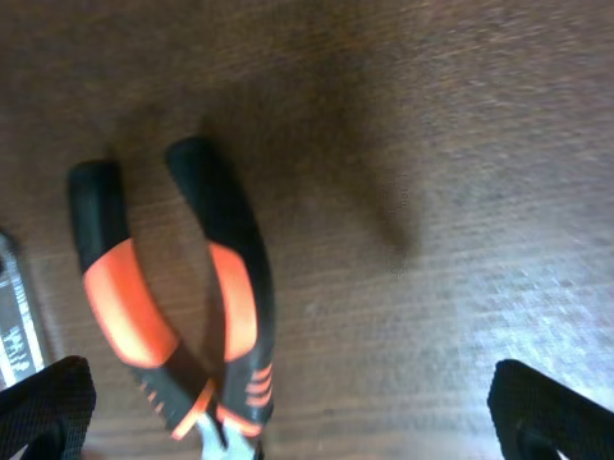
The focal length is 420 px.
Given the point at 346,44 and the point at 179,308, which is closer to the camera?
the point at 346,44

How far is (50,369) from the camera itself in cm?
8.0

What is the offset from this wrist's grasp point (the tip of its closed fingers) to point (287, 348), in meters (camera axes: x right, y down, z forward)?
(-0.003, 0.005, 0.043)

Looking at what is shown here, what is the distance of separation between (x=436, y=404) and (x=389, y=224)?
6.5 centimetres

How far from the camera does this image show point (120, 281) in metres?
0.118

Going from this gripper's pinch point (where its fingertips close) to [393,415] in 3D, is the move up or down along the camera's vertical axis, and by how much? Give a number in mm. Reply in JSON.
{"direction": "down", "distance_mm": 29}

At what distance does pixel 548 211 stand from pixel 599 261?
2.2 cm

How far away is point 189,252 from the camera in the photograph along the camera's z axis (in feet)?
0.426

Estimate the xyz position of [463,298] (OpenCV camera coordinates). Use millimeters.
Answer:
(48, 21, 128)

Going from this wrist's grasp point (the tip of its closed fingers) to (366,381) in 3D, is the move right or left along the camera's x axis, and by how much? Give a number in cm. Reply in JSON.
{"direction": "right", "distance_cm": 2.4}

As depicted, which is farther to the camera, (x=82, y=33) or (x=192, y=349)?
(x=192, y=349)

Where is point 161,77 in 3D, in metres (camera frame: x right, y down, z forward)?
(-0.041, -0.043, 0.114)

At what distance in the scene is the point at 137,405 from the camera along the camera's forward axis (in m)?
0.150

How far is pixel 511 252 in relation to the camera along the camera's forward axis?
0.123 m

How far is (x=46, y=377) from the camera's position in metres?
0.078

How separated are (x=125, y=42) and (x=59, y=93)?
2.6 cm

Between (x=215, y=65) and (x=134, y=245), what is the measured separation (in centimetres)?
6.1

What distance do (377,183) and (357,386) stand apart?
69 mm

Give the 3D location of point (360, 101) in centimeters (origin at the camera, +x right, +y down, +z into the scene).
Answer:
(1.4, -3.5, 11.3)

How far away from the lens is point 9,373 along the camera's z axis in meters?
0.148

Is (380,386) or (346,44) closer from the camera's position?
(346,44)

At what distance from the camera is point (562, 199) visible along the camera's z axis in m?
0.117

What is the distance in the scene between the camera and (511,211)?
0.391ft

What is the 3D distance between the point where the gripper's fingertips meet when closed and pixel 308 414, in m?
0.059

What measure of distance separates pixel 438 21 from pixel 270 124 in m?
0.051
